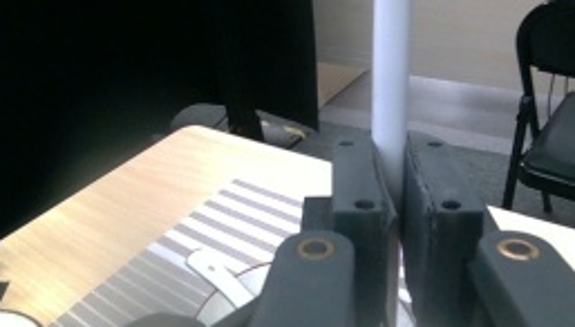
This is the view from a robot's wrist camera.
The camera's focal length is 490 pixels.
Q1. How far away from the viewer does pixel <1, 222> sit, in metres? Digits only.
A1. 1.462

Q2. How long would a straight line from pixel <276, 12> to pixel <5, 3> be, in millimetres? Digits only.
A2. 708

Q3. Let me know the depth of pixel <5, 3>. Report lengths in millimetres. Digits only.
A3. 1296

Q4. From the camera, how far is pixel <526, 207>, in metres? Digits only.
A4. 1.394

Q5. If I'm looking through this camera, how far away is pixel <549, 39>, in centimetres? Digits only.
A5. 75.8

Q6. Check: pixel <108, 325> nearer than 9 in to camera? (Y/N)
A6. N.

